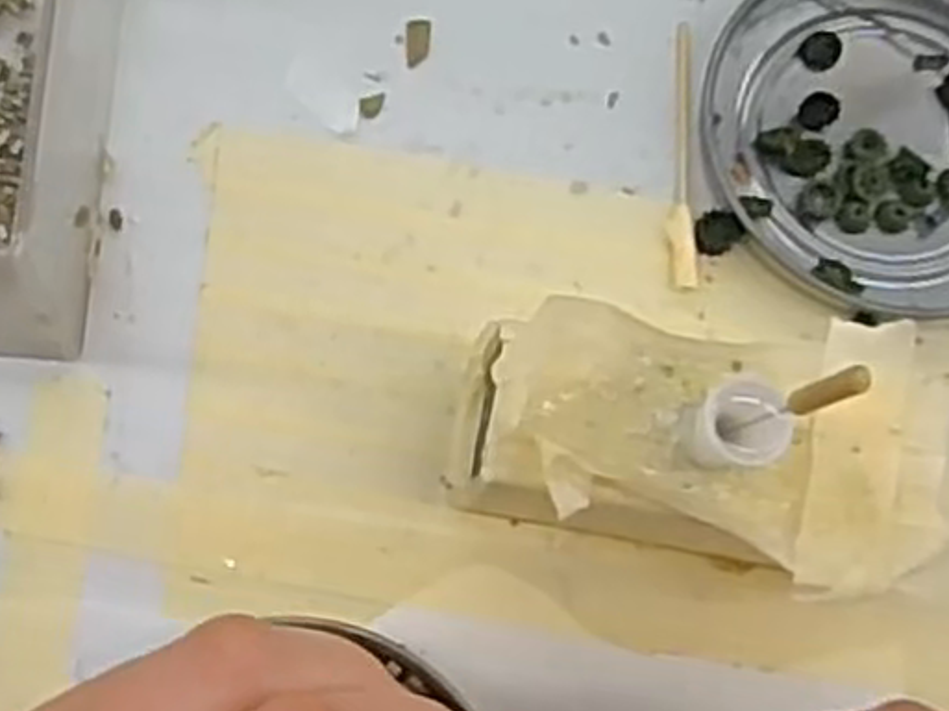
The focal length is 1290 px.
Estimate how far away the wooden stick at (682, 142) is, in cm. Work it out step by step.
Opposite edges: (677, 26), (684, 292)
Physical size ≈ 5.5 cm
Size in pixels = sqrt((684 - 677)^2 + (292 - 26)^2) = 266 px
Depth = focal length * physical size / size in pixels = 1290 * 5.5 / 266 = 26.7 cm
